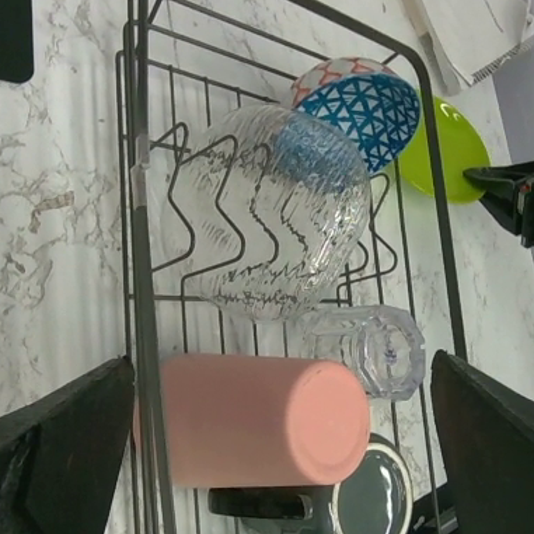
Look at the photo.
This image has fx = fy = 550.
Q: If a printer prints this photo starting from its bottom edge, which of the dark grey mug or the pink cup gets printed first?
A: the dark grey mug
Q: If the dark grey mug is pushed straight away from the pink cup, which way does the dark grey mug slide in the image, left or right?
A: right
Q: Which way, right or left in the camera view, would the dark grey mug need to slide to close the horizontal gap with the pink cup?
A: left
Q: If the image is read out row by row starting from the top, is the dark grey mug reached before the pink cup?
A: no
